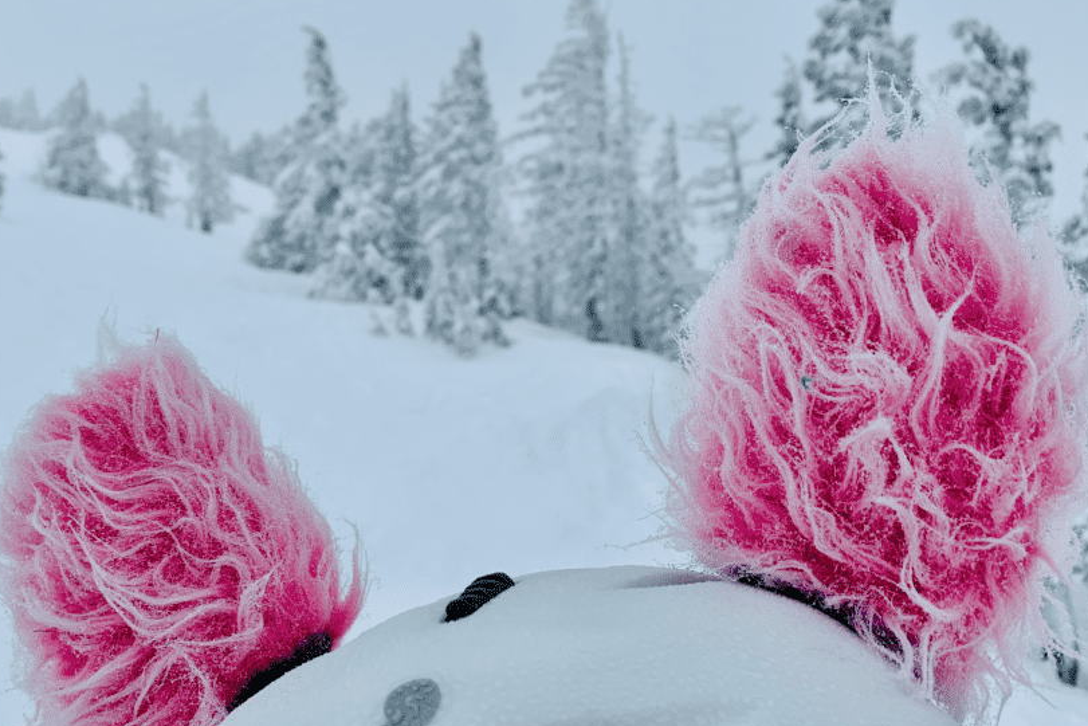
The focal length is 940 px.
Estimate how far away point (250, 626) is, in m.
0.244
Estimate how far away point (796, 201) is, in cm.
23.2
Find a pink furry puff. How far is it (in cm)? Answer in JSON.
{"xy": [891, 407], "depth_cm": 22.3}
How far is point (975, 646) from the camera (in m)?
0.226
